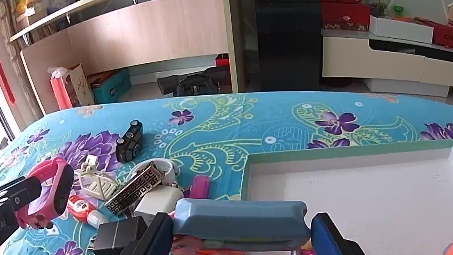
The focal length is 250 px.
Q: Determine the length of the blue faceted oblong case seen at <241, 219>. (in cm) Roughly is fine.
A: Estimated 6 centimetres.
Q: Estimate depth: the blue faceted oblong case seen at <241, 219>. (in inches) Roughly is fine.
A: That's 4 inches.
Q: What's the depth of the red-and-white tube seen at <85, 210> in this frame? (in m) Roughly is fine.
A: Roughly 0.25 metres.
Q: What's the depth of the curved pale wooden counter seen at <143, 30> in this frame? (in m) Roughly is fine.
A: Maybe 1.34 metres.
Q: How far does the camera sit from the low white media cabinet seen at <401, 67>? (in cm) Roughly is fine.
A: About 116 centimetres from the camera.
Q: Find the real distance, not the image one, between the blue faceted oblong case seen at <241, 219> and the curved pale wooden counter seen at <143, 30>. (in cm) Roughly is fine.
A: Just about 157 centimetres.
